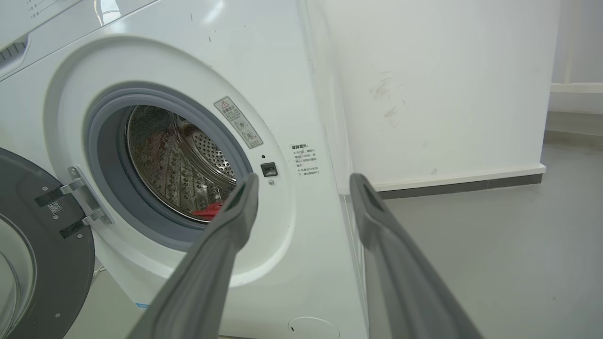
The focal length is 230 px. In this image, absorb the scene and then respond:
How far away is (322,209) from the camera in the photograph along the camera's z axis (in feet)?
1.149

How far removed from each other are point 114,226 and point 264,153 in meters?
0.420

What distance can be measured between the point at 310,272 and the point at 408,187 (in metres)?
0.677

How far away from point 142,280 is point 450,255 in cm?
84.4

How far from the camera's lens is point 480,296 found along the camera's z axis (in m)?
0.557

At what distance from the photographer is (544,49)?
682mm

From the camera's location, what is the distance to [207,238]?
7.4 centimetres

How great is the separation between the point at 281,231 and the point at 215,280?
35.6 centimetres

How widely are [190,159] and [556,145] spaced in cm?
159.5

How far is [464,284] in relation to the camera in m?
0.595

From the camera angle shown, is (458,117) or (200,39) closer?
(200,39)

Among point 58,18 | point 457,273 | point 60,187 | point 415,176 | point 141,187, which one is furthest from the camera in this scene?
point 415,176

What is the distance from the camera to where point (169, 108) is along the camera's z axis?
0.341 m

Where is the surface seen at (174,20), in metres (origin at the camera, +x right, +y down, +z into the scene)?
(-0.150, -0.176, 0.272)

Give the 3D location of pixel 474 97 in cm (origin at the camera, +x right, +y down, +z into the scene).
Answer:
(59.7, -23.6, 77.3)

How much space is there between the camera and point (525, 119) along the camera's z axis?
0.769m

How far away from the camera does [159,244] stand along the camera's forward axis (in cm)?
49.8

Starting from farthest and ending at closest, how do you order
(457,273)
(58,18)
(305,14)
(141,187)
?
(457,273), (141,187), (58,18), (305,14)

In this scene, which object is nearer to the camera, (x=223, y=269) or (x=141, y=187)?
(x=223, y=269)

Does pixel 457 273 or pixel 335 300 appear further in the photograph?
pixel 457 273

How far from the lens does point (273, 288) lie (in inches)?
18.14

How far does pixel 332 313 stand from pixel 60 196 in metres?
0.580

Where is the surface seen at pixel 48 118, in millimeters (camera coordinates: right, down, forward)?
(-447, -85, 391)
